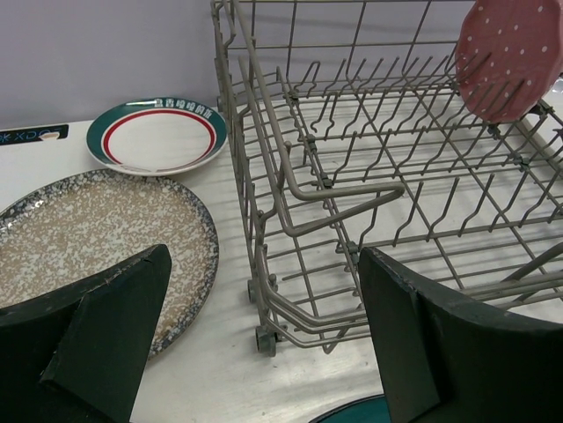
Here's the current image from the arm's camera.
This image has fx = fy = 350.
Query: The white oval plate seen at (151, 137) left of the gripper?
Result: Yes
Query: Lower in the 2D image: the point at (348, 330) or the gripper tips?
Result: The point at (348, 330)
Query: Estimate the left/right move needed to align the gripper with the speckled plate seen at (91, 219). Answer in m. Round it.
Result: 0.23 m to the left
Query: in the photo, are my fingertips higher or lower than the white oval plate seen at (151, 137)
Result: Lower
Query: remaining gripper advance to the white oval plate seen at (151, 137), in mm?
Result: 342 mm
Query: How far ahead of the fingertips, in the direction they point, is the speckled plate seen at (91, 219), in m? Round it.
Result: 0.18 m
